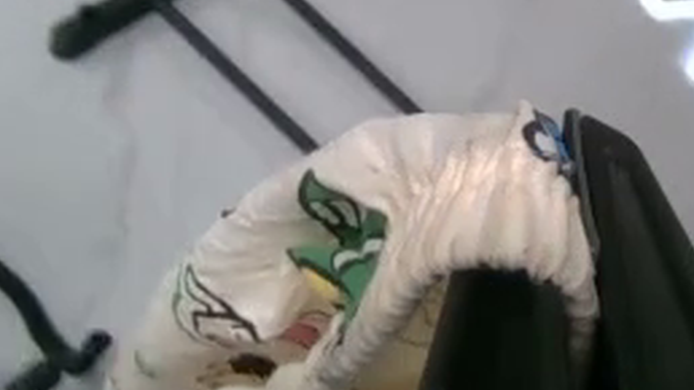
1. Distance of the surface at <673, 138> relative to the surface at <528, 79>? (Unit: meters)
Looks like 0.236 meters.
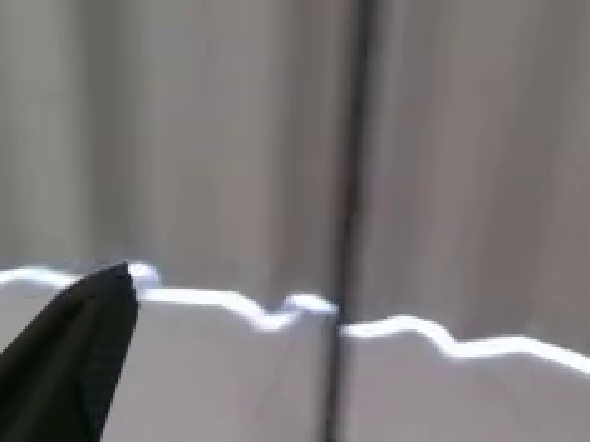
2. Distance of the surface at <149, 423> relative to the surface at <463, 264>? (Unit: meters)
Looks like 0.560 meters.
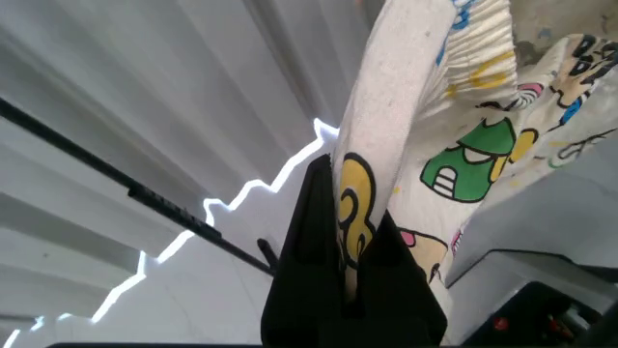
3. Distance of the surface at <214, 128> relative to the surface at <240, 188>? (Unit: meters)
Looks like 0.342 meters.
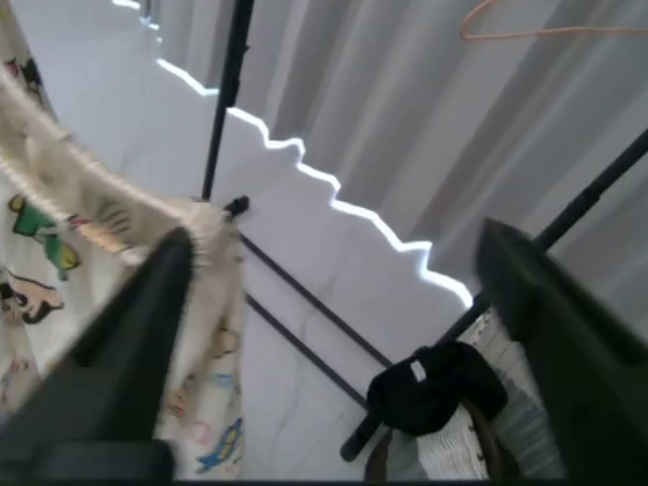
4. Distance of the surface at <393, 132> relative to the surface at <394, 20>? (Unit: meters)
Looks like 0.295 meters.
